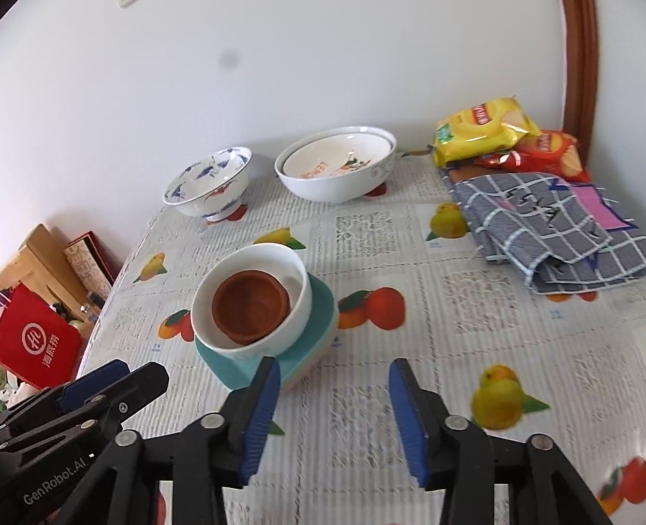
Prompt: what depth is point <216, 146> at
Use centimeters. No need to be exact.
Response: 57 cm

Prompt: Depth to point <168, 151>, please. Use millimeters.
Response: 567 mm

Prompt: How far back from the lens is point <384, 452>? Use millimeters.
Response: 205 mm

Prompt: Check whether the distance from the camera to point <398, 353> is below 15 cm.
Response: No

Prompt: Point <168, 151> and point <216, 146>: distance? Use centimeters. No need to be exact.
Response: 12 cm

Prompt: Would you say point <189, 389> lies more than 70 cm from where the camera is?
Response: No

